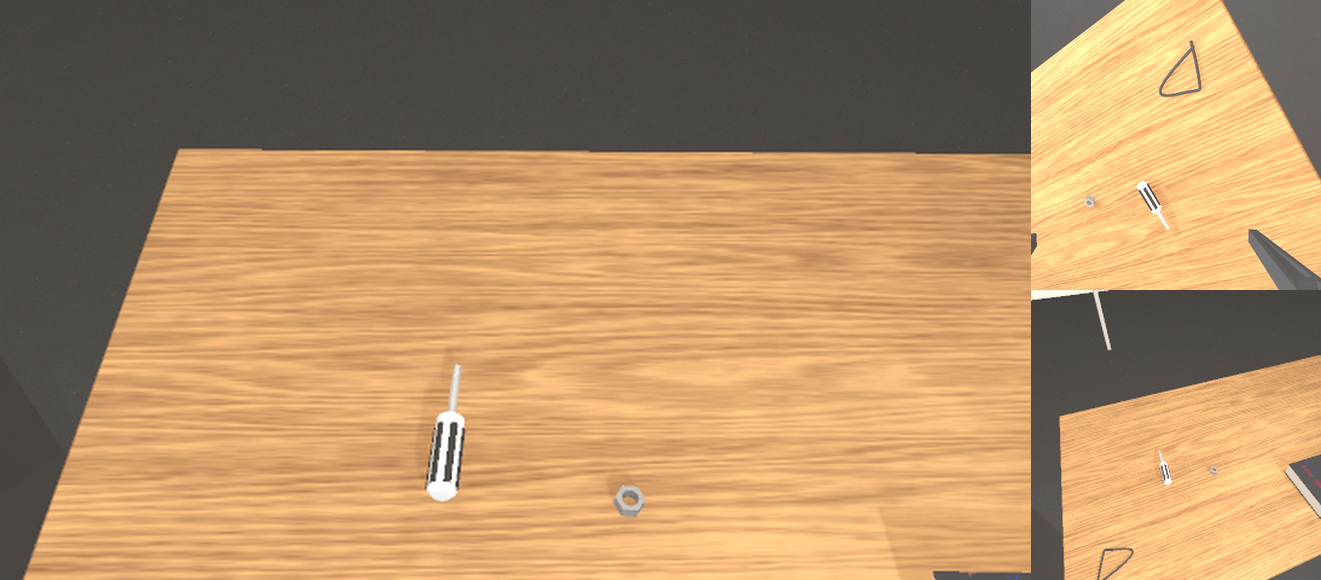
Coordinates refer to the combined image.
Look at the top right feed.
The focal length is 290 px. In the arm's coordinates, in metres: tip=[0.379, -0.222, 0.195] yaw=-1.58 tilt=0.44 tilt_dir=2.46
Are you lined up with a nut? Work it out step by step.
Nut: at (1088, 201)
Spot straight below the gripper: (1207, 54)
Gap right in the image ≈ -0.185 m
Gap up in the image ≈ -0.275 m
Image right, in the arm's axes = (cos(yaw), sin(yaw)) = (cos(-1.58), sin(-1.58)) = (-0.009, -1.000)
Image up, in the arm's axes = (-sin(yaw), cos(yaw)) = (1.000, -0.009)
Move = gap right * image right + gap up * image up = -0.185 * (-0.009, -1.000) + (-0.275) * (1.000, -0.009) = (-0.273, 0.187) m
Target = tip + move = (0.379, -0.222) + (-0.273, 0.187) = (0.106, -0.035) m
Distance to move = sqrt((-0.273)^2 + 0.187^2) = 0.331 m
Lined up (within 0.02 m)? 0.331 >= 0.02, so no
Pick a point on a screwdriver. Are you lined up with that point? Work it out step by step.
Screwdriver: at (1151, 200)
Spot straight below the gripper: (1207, 54)
Gap right in the image ≈ -0.067 m
Gap up in the image ≈ -0.233 m
Image right, in the arm's axes = (cos(yaw), sin(yaw)) = (cos(-1.58), sin(-1.58)) = (-0.009, -1.000)
Image up, in the arm's axes = (-sin(yaw), cos(yaw)) = (1.000, -0.009)
Move = gap right * image right + gap up * image up = -0.067 * (-0.009, -1.000) + (-0.233) * (1.000, -0.009) = (-0.232, 0.069) m
Target = tip + move = (0.379, -0.222) + (-0.232, 0.069) = (0.147, -0.153) m
Distance to move = sqrt((-0.232)^2 + 0.069^2) = 0.242 m
Lined up (within 0.02 m)? 0.242 >= 0.02, so no
